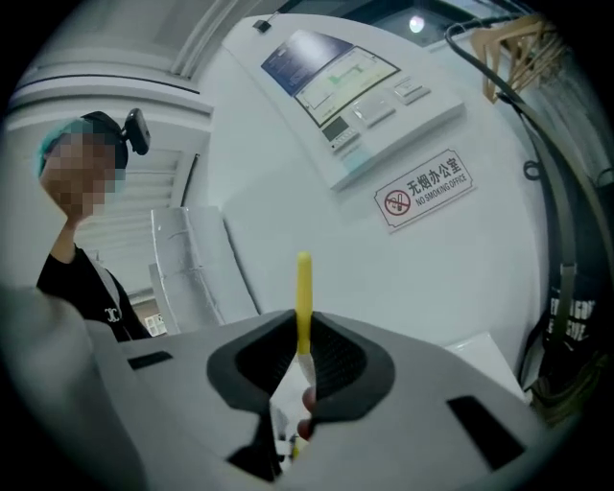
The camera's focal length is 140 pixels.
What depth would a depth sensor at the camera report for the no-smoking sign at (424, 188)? Approximately 0.286 m.
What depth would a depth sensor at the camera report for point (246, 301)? Approximately 0.648 m.
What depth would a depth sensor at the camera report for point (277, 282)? Approximately 0.589 m.
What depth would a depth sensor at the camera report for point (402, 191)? Approximately 0.318 m.
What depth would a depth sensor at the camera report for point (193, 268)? Approximately 0.532 m.
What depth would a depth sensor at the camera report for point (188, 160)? Approximately 1.008 m.
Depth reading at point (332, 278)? Approximately 0.455 m.
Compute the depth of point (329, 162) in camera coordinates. Approximately 0.367 m.
